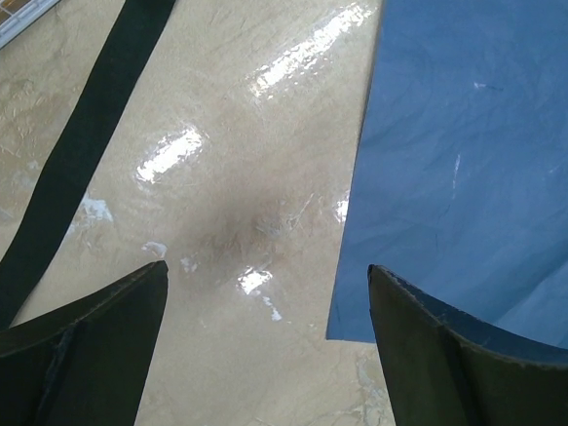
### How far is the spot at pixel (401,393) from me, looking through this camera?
11 centimeters

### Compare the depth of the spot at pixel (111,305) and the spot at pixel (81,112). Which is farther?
the spot at pixel (81,112)

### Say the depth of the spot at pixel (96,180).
22 centimeters

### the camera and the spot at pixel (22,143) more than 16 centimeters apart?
yes

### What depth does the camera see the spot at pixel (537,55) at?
24 centimeters

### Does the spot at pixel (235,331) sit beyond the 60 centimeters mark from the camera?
no

